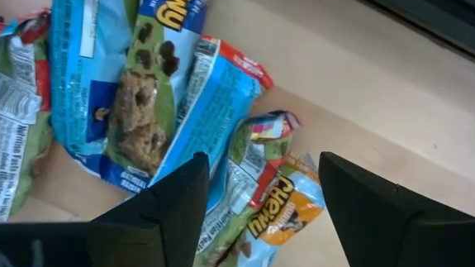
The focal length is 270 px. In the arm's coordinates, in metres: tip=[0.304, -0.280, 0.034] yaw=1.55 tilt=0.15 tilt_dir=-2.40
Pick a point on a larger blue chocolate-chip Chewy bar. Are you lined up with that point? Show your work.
Larger blue chocolate-chip Chewy bar: pixel (140, 97)
Going straight down, the gripper lands at: (270, 153)
Error right in the picture ≈ -0.059 m
Error up in the picture ≈ 0.025 m
Picture right, in the arm's axes = (cos(yaw), sin(yaw)) = (cos(1.55), sin(1.55)) = (0.021, 1.000)
Picture up, in the arm's axes = (-sin(yaw), cos(yaw)) = (-1.000, 0.021)
Move = error right × picture right + error up × picture up = -0.059 × (0.021, 1.000) + 0.025 × (-1.000, 0.021) = (-0.026, -0.058) m
Target = tip + move = (0.304, -0.280) + (-0.026, -0.058) = (0.278, -0.338) m
Distance to move = √((-0.026)² + (-0.058)²) = 0.064 m
Lined up (within 0.02 m)? 0.064 ≥ 0.02, so no
